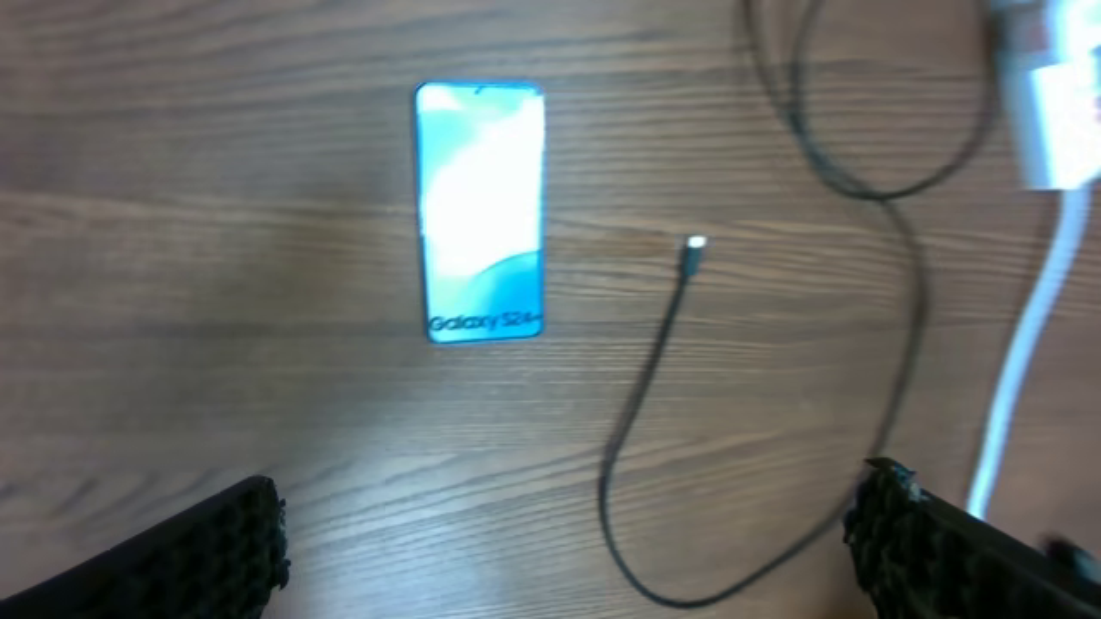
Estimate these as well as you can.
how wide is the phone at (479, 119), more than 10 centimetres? no
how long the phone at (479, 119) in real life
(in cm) ~15.7 centimetres
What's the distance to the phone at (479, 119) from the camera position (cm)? ~33.5 centimetres
